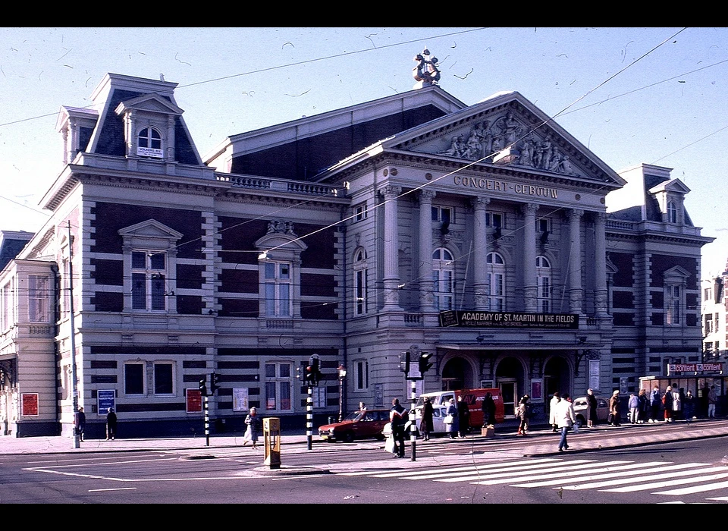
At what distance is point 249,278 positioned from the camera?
48.7 m

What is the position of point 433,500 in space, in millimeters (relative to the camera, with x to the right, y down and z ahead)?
(1326, 4487, 16547)

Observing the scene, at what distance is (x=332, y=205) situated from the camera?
5106 centimetres

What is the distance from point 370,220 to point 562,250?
13.7 metres

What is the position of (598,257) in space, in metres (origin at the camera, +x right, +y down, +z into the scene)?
(15.14, -0.51, 55.84)

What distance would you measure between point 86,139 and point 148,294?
31.2 feet

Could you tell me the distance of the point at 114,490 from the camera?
63.4 ft

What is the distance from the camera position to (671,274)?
65312 millimetres

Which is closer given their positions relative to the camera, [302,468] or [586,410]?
[302,468]

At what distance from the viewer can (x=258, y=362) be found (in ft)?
159

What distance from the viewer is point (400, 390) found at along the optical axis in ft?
153

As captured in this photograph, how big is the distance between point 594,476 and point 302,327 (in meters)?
30.1

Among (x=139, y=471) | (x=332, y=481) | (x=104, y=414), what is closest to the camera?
(x=332, y=481)

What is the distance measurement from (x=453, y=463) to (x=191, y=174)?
2578 centimetres

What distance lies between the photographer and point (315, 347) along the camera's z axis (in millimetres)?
50031

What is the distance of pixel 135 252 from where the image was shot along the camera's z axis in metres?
44.7

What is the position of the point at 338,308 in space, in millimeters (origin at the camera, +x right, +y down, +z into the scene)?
(-1502, 2534, 51188)

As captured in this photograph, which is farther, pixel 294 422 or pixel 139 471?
pixel 294 422

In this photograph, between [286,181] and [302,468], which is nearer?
[302,468]

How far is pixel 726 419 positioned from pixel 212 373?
2867cm

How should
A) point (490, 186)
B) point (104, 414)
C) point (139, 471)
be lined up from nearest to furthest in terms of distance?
point (139, 471), point (104, 414), point (490, 186)

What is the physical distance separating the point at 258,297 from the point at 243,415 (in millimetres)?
6570

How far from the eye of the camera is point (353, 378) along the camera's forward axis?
165 feet
